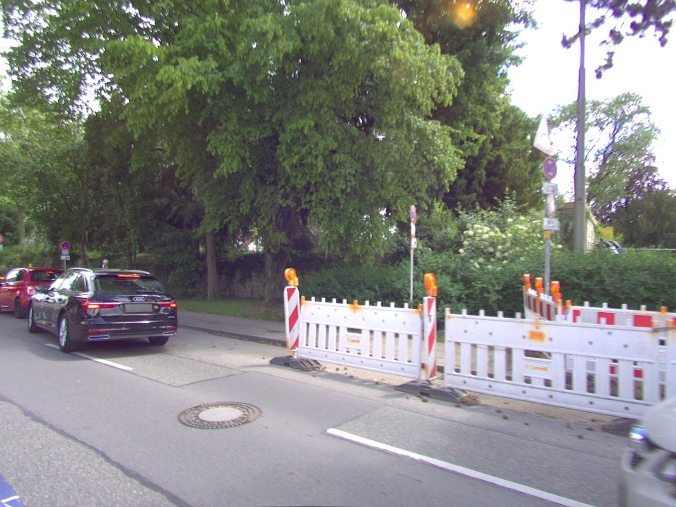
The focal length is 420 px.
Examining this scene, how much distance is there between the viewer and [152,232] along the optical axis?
1833 centimetres

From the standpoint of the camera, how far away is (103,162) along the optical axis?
20.7 meters

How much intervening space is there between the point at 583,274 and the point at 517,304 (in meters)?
1.38

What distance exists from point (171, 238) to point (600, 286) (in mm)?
14900

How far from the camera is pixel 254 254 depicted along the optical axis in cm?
2036

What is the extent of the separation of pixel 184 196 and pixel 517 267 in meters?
14.7

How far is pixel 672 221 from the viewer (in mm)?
64117

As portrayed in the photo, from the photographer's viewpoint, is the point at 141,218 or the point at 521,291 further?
the point at 141,218

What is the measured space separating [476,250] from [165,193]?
13281 millimetres

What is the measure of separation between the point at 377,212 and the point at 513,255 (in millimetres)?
4753

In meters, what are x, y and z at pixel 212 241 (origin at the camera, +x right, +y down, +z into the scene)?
(-5.22, -0.50, 17.14)

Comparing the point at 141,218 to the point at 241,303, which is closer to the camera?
the point at 241,303

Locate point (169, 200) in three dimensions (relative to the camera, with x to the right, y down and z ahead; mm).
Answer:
(-7179, -2171, 17493)

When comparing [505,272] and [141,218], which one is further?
[141,218]

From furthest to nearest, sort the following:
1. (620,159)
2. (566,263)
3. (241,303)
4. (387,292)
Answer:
(620,159), (241,303), (387,292), (566,263)

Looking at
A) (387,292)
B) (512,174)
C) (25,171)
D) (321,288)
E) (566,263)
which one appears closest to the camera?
(566,263)

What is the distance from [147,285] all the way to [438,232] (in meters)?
10.5

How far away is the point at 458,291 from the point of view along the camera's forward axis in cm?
978

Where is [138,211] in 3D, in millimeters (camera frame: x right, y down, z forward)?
(-9032, -1876, 18545)

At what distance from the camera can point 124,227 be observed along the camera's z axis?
2086 centimetres

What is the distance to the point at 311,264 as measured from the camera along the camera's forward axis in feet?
57.4

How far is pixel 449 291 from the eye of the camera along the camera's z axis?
32.4 feet

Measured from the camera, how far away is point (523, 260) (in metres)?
10.6
